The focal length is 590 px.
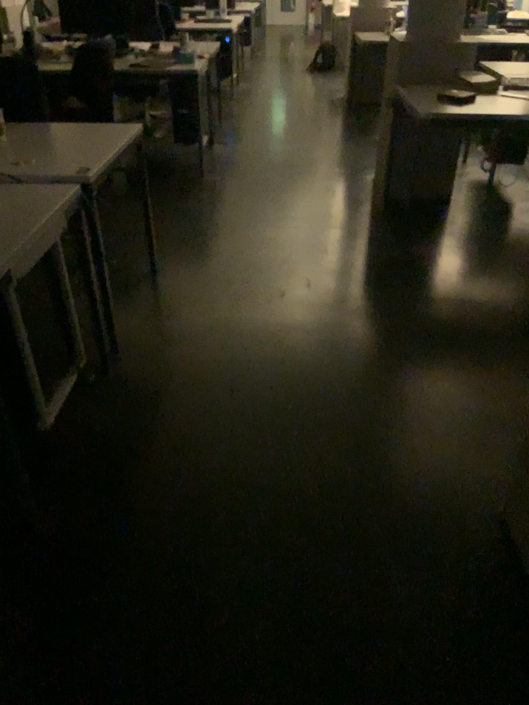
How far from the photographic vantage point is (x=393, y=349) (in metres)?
2.47

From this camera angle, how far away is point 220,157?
4773 millimetres

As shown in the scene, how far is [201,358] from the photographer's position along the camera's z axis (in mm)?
2404

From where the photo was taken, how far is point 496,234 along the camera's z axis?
3.49 metres

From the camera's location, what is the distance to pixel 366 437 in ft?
6.60

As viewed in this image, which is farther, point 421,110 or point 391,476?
point 421,110

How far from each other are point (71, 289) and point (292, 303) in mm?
1147

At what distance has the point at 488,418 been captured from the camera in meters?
2.09

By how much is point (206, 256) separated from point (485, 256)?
4.97ft

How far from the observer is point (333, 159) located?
15.6 ft

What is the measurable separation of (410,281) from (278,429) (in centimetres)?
131

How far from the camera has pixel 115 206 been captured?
3889 millimetres

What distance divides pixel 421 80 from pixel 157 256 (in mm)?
1913

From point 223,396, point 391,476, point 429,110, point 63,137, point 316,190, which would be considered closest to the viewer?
point 391,476

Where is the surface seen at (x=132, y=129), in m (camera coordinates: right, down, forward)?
(-0.59, -0.97, 2.67)

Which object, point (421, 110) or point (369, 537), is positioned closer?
point (369, 537)

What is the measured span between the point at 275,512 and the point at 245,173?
3223mm

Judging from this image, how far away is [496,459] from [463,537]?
0.36 metres

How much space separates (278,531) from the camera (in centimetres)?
168

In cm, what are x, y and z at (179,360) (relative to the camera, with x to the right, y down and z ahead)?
(-34, 6, 238)

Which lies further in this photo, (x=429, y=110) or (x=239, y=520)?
(x=429, y=110)

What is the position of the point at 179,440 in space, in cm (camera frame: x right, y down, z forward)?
(-28, 32, 200)

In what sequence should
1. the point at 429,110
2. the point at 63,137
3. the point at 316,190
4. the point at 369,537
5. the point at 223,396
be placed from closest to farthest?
the point at 369,537, the point at 223,396, the point at 63,137, the point at 429,110, the point at 316,190
